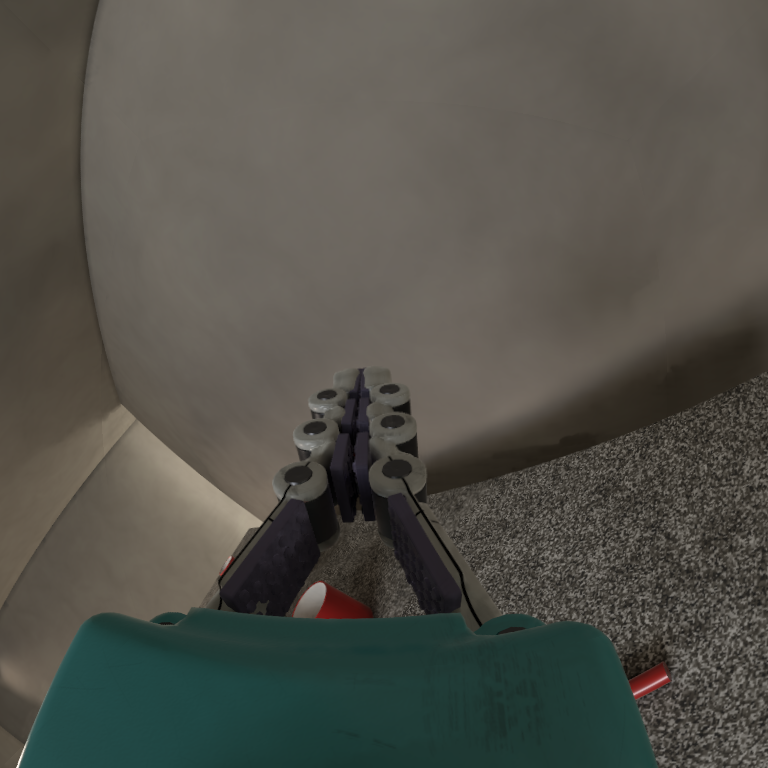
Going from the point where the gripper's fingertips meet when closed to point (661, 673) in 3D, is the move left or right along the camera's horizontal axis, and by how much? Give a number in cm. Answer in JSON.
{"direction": "right", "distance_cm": 21.4}

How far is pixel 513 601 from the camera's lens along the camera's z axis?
1.128ft

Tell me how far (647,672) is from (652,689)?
1.6cm

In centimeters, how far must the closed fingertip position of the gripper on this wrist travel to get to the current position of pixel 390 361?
74.6

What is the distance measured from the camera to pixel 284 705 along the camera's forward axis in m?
0.03

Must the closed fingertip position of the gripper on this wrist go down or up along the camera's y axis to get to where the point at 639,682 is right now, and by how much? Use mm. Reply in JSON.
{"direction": "down", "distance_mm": 216}

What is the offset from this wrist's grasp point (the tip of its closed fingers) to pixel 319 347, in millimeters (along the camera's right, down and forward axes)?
(-167, -109, 820)

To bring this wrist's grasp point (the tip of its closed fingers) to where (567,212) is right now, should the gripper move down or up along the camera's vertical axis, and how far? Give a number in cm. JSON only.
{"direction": "up", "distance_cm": 28.3}

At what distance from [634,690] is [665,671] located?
0.03 m

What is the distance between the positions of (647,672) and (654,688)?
0.053ft

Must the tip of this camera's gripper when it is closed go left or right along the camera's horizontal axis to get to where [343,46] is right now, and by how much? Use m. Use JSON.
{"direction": "left", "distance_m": 0.058}

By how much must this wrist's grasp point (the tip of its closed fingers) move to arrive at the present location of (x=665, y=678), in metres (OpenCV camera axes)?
(0.216, 0.207, -0.008)

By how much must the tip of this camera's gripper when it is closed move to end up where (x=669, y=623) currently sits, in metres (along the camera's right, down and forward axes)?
(0.244, 0.188, 0.034)

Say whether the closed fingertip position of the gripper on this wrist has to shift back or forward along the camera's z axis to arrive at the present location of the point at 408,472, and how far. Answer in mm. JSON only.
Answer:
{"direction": "back", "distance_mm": 61}

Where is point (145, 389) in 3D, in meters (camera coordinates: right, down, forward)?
(-1.574, 0.036, 2.021)

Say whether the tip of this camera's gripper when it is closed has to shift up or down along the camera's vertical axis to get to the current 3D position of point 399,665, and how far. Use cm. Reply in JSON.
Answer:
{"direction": "down", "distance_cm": 2.3}

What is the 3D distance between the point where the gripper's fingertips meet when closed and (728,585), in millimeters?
320

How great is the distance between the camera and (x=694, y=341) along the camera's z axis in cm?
49.8

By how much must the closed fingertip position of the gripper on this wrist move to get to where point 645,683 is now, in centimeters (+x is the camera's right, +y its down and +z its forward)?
(20.4, 21.5, 0.1)

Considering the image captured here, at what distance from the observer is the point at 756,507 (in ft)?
0.57
